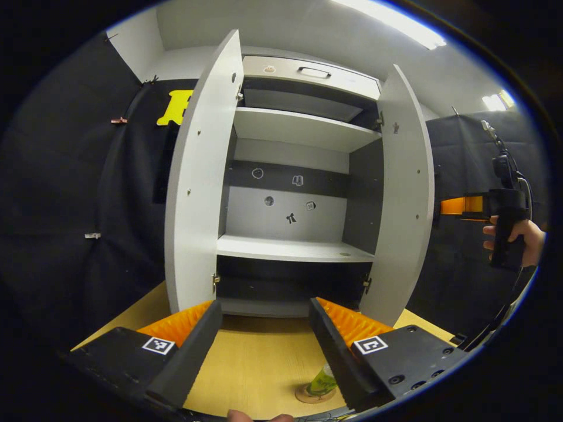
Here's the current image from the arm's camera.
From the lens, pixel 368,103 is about 0.542 meters away.
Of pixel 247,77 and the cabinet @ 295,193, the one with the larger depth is the cabinet @ 295,193.
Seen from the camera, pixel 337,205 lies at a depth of 0.783 meters.
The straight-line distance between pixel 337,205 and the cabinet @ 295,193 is 0.192 meters.
